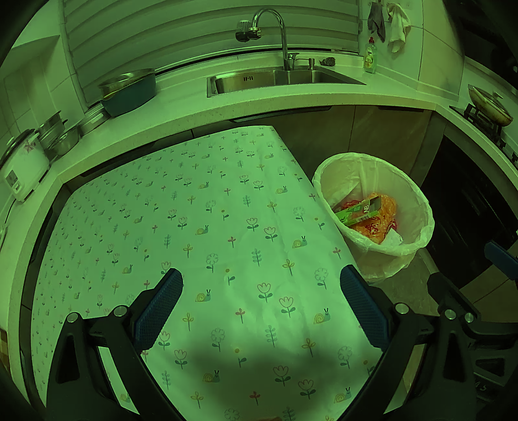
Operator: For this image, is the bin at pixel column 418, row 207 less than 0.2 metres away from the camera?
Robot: no
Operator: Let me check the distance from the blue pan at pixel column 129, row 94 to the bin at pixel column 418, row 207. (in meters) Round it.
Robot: 0.99
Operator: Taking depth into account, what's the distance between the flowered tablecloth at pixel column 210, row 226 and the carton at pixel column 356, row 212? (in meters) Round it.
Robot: 0.30
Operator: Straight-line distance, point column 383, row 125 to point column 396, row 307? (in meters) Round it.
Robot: 0.77
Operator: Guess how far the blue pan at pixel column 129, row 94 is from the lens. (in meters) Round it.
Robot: 0.57
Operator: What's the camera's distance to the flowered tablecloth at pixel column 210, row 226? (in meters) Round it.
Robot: 0.28
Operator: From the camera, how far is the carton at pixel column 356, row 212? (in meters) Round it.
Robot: 0.39
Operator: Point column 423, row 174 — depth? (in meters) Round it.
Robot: 0.79
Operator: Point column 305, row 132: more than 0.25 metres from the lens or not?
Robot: yes
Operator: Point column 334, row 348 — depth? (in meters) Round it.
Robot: 0.16
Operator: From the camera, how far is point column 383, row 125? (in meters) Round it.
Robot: 0.60
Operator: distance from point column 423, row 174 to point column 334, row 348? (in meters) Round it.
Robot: 1.06
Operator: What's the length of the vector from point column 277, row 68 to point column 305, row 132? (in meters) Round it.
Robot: 0.53
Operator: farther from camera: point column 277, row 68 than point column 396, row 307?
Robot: yes
